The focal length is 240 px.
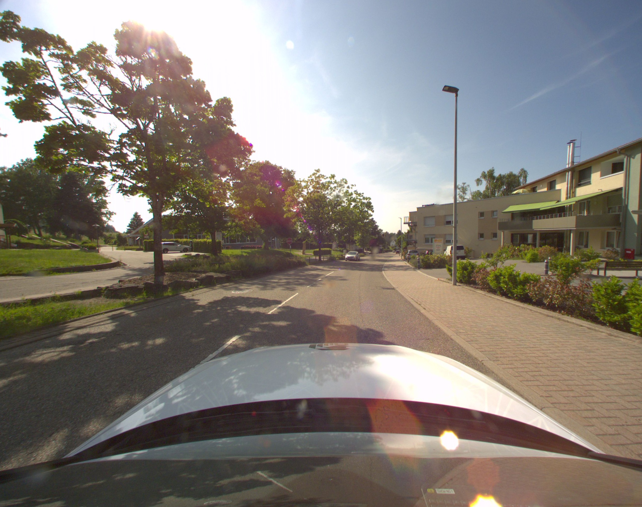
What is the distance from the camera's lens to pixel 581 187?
23.4 m

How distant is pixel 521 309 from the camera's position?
5.84m

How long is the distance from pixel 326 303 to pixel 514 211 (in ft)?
100

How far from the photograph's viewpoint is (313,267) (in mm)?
21694

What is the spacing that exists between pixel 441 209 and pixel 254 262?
1304 inches

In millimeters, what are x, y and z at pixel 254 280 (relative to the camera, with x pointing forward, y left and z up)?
(12640, 3726, -1489)

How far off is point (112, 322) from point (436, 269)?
1851 cm

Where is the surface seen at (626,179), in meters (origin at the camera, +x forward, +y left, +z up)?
(18.18, -22.80, 5.43)

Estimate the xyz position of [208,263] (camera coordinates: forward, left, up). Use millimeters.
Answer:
(12857, 6268, -592)

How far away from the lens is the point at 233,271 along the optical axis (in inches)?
508

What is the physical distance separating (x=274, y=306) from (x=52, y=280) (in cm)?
1368

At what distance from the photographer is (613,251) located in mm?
18703

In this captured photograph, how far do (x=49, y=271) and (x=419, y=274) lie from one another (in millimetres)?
22141

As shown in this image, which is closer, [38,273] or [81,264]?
[38,273]

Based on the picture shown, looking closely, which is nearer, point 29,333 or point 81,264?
point 29,333

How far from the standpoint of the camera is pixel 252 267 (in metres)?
14.0

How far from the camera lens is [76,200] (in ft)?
238

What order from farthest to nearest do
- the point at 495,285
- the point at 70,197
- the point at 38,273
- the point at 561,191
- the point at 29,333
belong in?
the point at 70,197, the point at 561,191, the point at 38,273, the point at 495,285, the point at 29,333

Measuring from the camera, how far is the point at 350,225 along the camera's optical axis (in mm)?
45493

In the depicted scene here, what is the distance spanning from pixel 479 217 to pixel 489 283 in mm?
30457

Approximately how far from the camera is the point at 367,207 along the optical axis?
4573 centimetres

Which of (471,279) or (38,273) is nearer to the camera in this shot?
(471,279)

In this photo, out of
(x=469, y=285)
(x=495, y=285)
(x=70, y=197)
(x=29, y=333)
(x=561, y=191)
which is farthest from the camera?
(x=70, y=197)
